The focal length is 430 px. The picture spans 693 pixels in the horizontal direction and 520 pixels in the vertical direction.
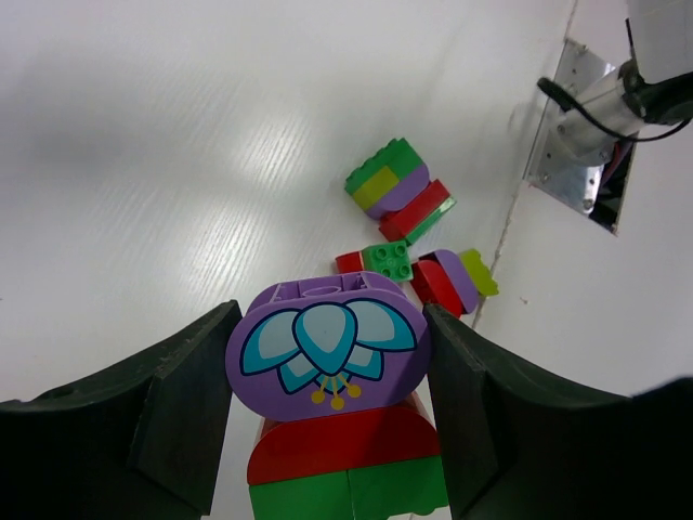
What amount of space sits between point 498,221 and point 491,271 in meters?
0.054

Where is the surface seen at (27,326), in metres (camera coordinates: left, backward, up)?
(0.228, -0.296, -0.046)

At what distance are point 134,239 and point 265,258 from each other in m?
0.101

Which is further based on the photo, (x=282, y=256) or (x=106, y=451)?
(x=282, y=256)

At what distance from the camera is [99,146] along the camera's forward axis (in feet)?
1.082

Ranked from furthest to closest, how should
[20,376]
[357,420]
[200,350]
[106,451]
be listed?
[20,376] → [357,420] → [200,350] → [106,451]

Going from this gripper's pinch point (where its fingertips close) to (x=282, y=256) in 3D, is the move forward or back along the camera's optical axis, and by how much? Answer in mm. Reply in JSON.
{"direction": "forward", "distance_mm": 209}

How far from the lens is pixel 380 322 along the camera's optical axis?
0.419ft

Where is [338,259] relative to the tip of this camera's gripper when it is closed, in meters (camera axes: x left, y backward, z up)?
(0.003, -0.203, 0.019)

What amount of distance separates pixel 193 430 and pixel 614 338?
0.467 metres

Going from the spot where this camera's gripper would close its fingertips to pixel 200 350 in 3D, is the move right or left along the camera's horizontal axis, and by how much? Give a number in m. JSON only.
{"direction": "left", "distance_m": 0.031}

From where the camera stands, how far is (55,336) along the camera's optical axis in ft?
0.984

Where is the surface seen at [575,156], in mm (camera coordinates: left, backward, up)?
(-250, -468, 116)

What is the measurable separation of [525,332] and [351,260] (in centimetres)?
19.6

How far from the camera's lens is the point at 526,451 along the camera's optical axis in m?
0.062

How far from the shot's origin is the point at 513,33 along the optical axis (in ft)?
1.585

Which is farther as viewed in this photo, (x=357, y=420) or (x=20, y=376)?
(x=20, y=376)

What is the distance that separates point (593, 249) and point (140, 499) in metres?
0.488

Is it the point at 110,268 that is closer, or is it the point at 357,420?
the point at 357,420

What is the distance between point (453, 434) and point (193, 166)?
0.313 meters

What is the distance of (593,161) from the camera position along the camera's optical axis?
465 millimetres

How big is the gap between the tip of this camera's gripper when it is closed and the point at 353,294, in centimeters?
2.4

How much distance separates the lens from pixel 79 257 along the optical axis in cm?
31.3

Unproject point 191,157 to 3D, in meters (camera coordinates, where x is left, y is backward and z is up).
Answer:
(0.132, -0.350, 0.085)

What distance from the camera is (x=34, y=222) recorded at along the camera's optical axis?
0.308m

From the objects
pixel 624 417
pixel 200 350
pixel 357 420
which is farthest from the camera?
pixel 357 420

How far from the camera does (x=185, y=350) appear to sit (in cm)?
10.0
